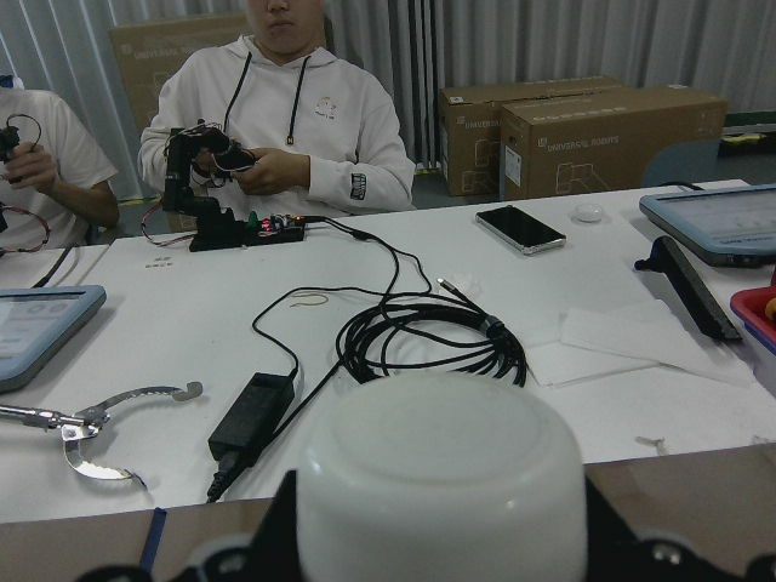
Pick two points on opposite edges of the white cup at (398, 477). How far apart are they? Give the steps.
Actual span ≈ 6.0 cm
Endpoints: (297, 477), (585, 477)
Span in pixels = 585 - 297 = 288 px
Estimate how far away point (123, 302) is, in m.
0.84
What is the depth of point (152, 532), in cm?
40.7
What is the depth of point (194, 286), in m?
0.87
